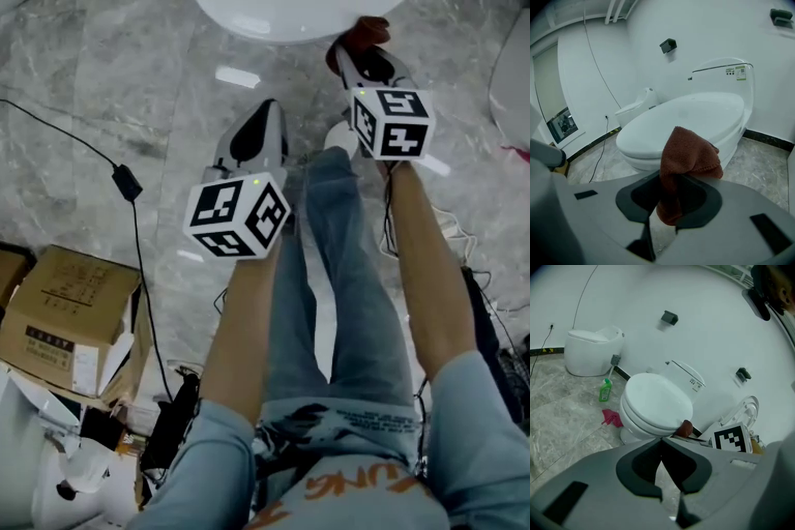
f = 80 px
The actual distance between the brown cloth at column 688, row 152 and point column 650, row 73 is close to 152 centimeters.
Depth comparison of point column 676, row 78 and the brown cloth at column 688, row 152: the farther is point column 676, row 78.
Looking through the camera, point column 673, row 168 is about 9 centimeters away.
The depth of point column 674, row 70 is 84 centimeters.
In this image, the depth of point column 650, row 73 is roughly 116 centimeters.
Point column 647, row 86 is at a depth of 143 centimeters.
Subtracting the depth of point column 663, row 84 from that of point column 631, row 64 gives 26 centimeters.
